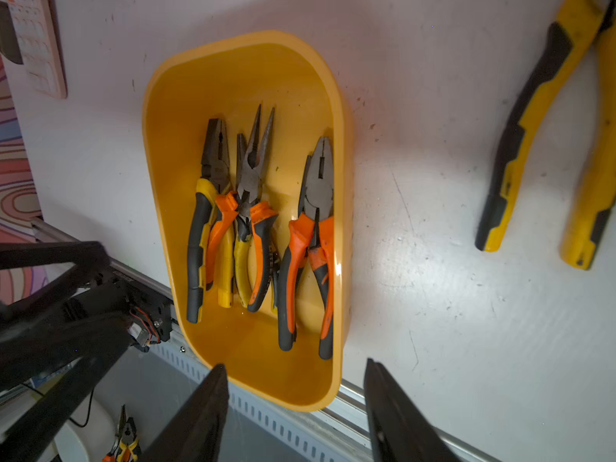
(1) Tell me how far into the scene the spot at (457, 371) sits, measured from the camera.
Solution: 20.8 cm
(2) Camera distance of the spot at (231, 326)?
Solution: 27.7 cm
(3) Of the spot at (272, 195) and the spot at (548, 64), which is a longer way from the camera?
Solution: the spot at (272, 195)
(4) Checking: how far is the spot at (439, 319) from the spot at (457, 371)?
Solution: 4.3 cm
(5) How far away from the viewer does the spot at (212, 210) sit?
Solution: 24.0 cm
